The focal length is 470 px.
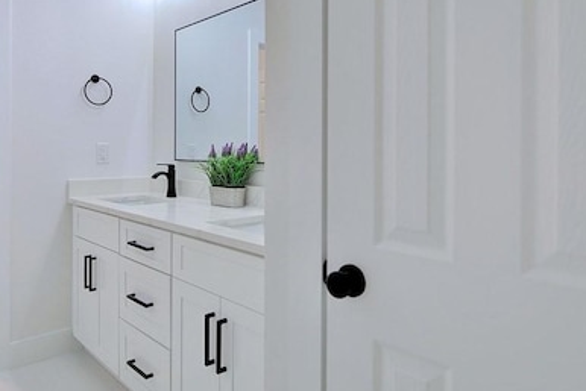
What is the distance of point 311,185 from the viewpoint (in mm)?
954

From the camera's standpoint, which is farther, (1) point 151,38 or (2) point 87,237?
(1) point 151,38

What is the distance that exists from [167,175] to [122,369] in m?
0.98

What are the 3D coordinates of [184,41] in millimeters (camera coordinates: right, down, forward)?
(-598, -847, 2437)

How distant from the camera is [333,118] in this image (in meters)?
0.91

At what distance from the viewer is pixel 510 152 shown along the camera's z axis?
2.38ft

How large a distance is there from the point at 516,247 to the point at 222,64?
1.81 meters

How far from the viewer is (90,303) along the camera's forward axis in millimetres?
2223

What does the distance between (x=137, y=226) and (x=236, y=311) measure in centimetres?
65

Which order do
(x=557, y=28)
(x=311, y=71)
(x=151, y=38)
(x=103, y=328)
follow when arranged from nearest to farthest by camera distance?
(x=557, y=28)
(x=311, y=71)
(x=103, y=328)
(x=151, y=38)

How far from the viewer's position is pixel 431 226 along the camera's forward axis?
82 centimetres

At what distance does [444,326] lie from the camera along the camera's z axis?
32.1 inches

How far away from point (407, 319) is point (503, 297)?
0.17 meters

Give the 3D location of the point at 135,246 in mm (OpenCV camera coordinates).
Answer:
(-628, 200, 1820)

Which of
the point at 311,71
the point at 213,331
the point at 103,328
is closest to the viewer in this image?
the point at 311,71

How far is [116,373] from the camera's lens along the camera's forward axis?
6.62 feet

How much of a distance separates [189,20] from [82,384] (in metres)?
1.89

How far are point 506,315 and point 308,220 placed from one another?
14.7 inches

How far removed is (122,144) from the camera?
102 inches

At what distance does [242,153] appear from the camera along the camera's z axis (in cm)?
215

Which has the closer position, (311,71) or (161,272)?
(311,71)

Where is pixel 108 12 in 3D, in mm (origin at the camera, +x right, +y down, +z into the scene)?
(-1046, -1036, 2444)

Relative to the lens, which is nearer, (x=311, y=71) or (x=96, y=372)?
(x=311, y=71)
